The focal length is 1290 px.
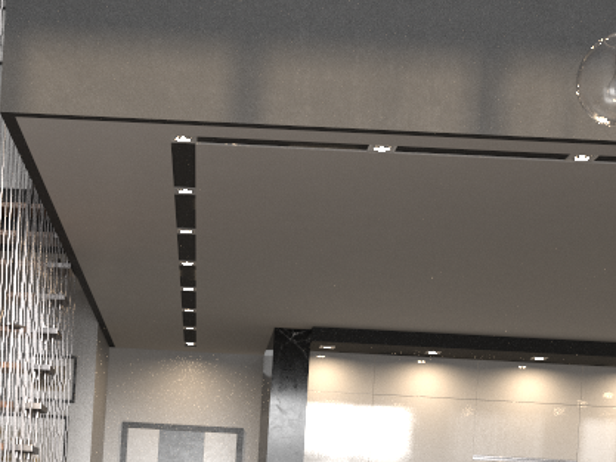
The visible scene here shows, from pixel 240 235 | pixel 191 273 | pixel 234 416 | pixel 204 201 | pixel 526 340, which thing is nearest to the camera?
pixel 204 201

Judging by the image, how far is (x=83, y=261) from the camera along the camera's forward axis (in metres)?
7.22

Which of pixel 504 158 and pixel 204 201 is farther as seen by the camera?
pixel 204 201

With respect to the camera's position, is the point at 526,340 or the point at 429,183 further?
the point at 526,340

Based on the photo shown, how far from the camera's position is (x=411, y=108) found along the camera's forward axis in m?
4.88

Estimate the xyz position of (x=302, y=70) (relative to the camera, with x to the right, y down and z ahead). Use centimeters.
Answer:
(-3, -55, 488)

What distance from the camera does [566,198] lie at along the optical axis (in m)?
5.67

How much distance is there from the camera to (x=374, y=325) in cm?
888

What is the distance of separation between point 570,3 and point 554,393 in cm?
497

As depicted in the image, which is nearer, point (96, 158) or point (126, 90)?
point (126, 90)

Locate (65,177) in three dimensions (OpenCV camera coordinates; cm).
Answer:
(-102, -23, 558)

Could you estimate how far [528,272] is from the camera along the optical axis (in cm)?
708

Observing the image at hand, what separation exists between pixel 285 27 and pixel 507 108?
0.83 metres

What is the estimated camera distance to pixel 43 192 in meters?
5.82

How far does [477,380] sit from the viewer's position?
374 inches

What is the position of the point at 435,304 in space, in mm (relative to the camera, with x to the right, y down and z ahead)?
(766, 451, 8076)

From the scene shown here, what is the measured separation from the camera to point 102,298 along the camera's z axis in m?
8.30

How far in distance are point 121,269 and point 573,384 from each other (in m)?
3.76

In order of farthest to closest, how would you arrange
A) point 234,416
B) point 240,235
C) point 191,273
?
1. point 234,416
2. point 191,273
3. point 240,235

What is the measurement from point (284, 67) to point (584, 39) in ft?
3.47

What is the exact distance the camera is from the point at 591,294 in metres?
7.59

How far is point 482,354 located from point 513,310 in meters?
1.20

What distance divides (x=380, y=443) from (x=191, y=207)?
12.6 feet
